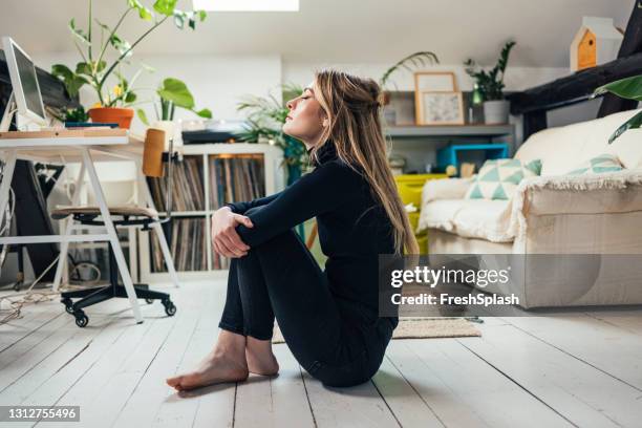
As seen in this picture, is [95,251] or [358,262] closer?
[358,262]

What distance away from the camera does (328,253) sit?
56.1 inches

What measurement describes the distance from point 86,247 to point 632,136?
10.4ft

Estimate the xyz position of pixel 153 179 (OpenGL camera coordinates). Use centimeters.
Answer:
(-105, 21, -355)

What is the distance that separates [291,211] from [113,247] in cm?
130

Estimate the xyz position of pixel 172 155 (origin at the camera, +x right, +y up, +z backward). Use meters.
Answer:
(-0.77, 0.30, -2.95)

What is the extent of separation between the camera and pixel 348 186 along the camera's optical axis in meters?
1.33

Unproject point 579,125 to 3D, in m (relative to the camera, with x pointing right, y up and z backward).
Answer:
(1.51, 0.52, -3.30)

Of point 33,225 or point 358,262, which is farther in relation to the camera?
point 33,225

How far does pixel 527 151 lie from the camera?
12.0 ft

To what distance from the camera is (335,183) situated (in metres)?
1.32

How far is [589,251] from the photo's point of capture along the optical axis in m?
2.28

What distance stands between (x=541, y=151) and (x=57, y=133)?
271cm

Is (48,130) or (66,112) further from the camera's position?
(66,112)

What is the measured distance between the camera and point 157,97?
13.0 feet

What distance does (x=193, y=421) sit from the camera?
1229 mm

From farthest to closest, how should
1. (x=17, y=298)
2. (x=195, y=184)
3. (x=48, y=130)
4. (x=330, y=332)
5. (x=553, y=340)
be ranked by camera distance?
(x=195, y=184), (x=17, y=298), (x=48, y=130), (x=553, y=340), (x=330, y=332)

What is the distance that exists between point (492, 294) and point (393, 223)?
144 cm

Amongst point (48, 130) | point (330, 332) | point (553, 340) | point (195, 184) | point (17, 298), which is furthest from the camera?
point (195, 184)

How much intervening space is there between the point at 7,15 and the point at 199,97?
1255 millimetres

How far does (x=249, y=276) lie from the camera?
134 cm

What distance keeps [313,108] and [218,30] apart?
266cm

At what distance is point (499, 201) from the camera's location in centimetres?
301
